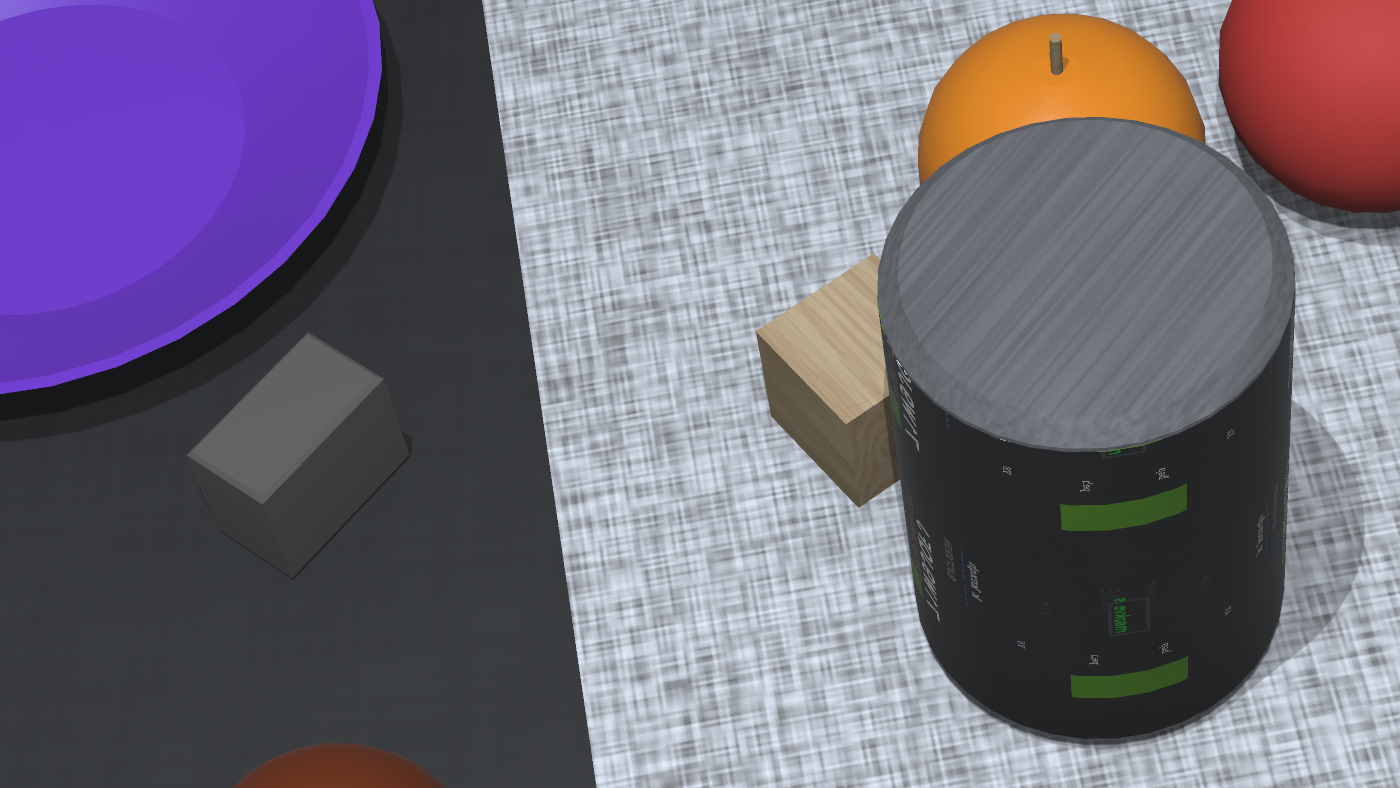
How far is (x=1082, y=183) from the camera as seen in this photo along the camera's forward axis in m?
0.610

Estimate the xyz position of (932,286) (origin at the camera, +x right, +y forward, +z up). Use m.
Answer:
(0.041, 0.601, 0.019)

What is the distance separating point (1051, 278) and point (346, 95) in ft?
0.734

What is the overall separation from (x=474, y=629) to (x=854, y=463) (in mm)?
86

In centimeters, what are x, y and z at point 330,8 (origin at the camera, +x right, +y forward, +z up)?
(-8.5, 78.2, 8.9)

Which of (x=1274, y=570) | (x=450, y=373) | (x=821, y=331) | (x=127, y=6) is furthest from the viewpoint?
(x=127, y=6)

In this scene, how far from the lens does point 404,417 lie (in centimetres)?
73.5

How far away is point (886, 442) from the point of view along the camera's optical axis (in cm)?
69.7

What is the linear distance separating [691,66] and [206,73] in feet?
0.376

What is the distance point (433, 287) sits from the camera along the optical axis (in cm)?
75.5

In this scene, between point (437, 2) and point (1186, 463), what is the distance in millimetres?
280

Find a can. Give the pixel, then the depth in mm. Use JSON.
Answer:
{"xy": [1092, 421], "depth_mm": 581}

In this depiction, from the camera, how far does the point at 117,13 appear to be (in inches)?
31.88

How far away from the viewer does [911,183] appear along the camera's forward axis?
755 millimetres

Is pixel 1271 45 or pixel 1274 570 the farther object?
pixel 1271 45

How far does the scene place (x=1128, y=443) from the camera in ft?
1.906

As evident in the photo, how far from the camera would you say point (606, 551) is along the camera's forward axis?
0.709 metres

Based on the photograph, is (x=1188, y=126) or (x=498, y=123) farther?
(x=498, y=123)
